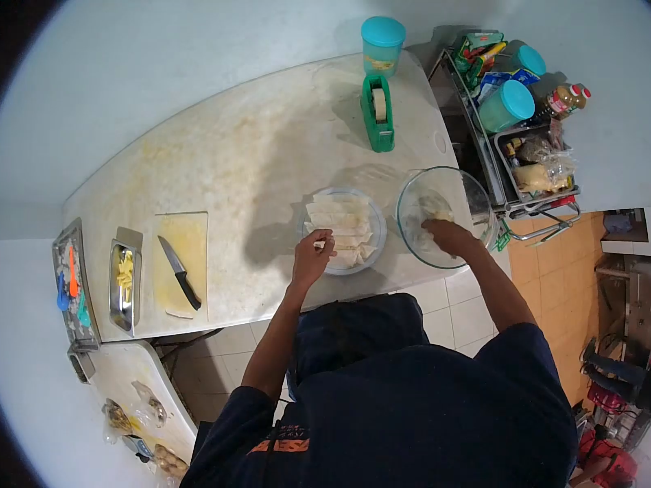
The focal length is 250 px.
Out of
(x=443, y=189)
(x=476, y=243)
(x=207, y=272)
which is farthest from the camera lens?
(x=207, y=272)

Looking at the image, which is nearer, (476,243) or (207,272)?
(476,243)

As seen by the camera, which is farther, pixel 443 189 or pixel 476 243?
pixel 443 189

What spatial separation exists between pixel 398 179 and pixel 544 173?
0.497m

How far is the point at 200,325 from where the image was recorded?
27.68 inches

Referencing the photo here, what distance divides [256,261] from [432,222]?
0.483 m

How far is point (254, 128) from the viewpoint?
2.276 feet

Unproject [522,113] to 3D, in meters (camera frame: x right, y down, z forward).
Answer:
(0.481, -0.344, 0.422)

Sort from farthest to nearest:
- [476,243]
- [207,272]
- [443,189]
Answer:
1. [207,272]
2. [443,189]
3. [476,243]

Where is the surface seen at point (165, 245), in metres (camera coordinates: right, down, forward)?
(-0.542, -0.001, 0.720)

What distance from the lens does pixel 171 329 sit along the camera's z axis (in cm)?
71.9

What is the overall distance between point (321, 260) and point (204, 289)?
0.428m

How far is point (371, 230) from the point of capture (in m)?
0.641

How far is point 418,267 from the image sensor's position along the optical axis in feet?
2.077

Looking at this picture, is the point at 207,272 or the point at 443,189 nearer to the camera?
the point at 443,189

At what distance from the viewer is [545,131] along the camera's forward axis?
1.767ft

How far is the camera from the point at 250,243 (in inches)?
27.55

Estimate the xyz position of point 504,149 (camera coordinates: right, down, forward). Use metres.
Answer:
(0.537, -0.300, 0.583)

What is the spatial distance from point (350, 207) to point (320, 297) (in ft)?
0.805

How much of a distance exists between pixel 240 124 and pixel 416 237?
2.078 ft

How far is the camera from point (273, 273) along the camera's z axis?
0.691 metres

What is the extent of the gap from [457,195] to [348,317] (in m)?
0.443

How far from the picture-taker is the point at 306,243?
524mm
